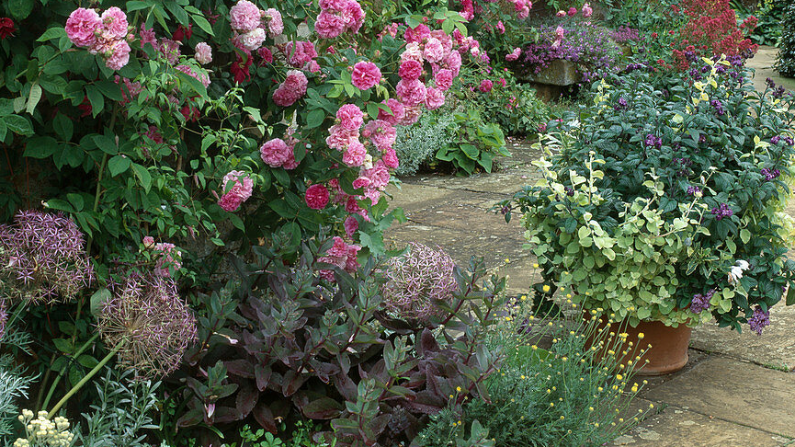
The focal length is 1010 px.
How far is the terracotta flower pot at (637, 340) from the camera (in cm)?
333.8
